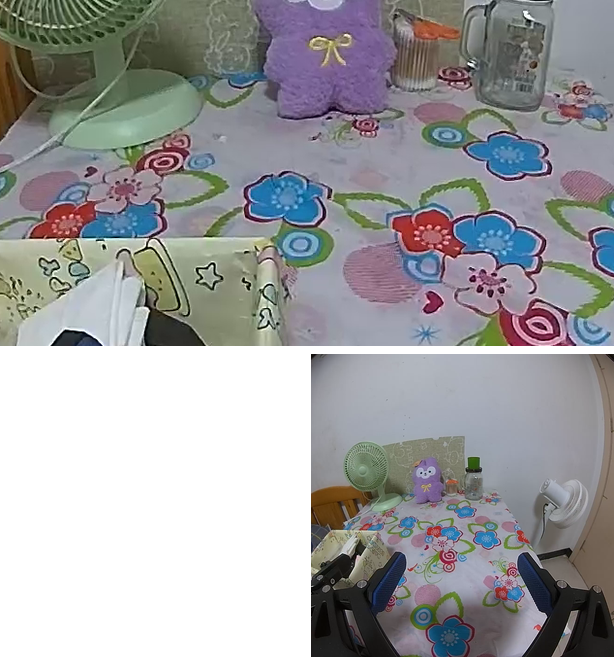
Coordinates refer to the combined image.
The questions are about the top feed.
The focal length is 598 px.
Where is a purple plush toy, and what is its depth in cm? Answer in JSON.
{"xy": [321, 32], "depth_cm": 60.2}
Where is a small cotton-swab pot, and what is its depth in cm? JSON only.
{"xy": [417, 56], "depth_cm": 67.3}
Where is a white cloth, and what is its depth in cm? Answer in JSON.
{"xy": [122, 314], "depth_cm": 24.9}
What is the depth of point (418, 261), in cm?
42.6
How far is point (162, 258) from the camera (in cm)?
28.3
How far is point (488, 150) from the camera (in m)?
0.569
